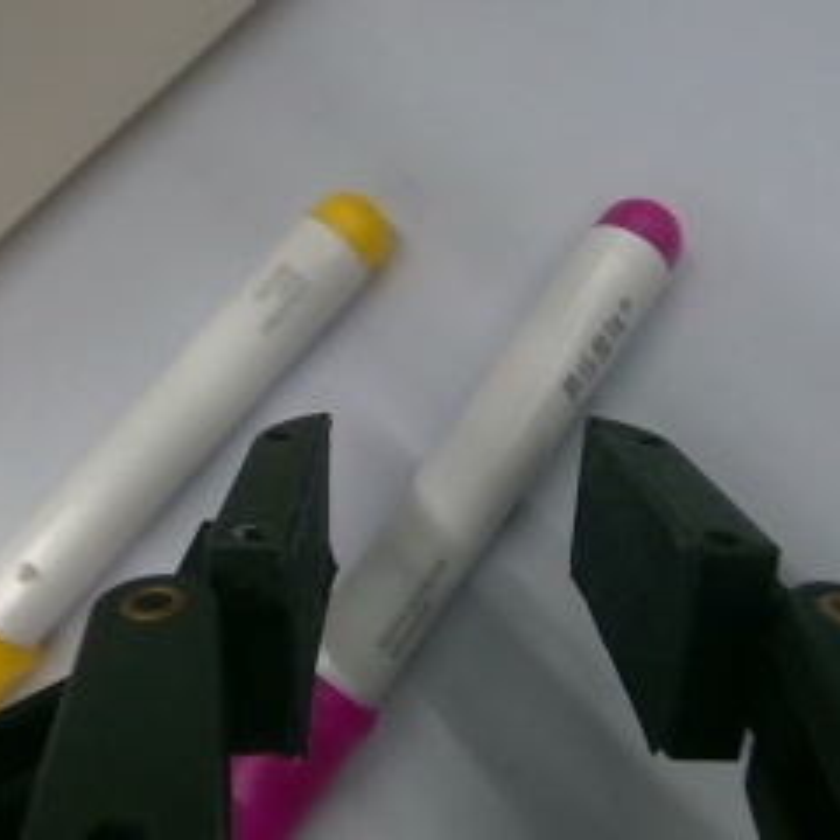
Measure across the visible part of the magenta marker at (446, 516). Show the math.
Actual size: about 1.4 cm
Edges: (411, 493), (486, 544)
Size in pixels = sqrt((486 - 411)^2 + (544 - 493)^2) = 91 px
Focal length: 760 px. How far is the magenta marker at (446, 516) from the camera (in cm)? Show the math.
Distance = focal length * actual size / size in pixels = 760 * 1.4 / 91 = 11.7 cm
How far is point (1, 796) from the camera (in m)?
0.062
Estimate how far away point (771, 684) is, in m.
0.068
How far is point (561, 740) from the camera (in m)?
0.113
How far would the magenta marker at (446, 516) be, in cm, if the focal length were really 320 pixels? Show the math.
Distance = focal length * actual size / size in pixels = 320 * 1.4 / 91 = 4.9 cm
